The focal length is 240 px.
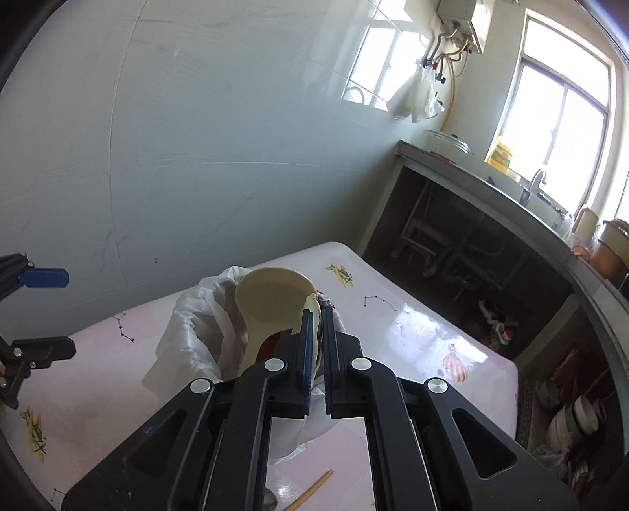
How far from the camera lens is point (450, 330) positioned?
448 millimetres

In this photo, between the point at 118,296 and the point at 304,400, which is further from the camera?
the point at 118,296

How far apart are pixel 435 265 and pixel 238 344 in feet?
4.834

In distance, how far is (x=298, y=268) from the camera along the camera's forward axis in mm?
464

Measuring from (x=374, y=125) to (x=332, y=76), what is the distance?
311mm

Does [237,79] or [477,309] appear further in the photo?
[477,309]

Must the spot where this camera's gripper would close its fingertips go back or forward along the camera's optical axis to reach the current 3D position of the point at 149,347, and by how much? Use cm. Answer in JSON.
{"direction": "forward", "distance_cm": 10.1}

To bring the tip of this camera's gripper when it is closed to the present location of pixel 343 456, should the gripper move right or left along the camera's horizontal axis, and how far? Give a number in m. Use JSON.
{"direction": "right", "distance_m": 0.023}

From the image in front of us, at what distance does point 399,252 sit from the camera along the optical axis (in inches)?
64.23

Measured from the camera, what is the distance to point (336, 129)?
2.230 feet

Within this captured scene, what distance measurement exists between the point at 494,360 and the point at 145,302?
2.880 feet

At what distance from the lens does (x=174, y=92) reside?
310 millimetres

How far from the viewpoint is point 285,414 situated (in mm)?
66

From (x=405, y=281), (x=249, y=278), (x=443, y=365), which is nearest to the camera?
(x=249, y=278)

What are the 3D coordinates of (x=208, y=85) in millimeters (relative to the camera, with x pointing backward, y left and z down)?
(-349, 225, -343)

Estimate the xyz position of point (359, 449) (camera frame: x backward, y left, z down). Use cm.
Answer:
(-21.4, -4.5, 22.0)

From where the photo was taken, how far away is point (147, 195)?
0.397 m

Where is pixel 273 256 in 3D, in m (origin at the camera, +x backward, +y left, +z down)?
(-0.841, 0.169, -0.009)

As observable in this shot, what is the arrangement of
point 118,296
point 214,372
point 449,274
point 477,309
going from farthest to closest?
point 449,274
point 477,309
point 118,296
point 214,372

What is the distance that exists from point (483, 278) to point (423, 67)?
3.651 feet

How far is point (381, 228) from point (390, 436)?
1.308m

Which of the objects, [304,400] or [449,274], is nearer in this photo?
[304,400]

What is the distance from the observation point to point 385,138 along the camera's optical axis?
89.0 centimetres

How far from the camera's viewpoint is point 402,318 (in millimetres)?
436

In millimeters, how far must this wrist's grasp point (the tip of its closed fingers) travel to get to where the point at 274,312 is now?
42

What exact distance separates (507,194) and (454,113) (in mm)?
602

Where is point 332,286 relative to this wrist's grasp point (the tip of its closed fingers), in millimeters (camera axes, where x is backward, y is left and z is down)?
(-321, -19, 15)
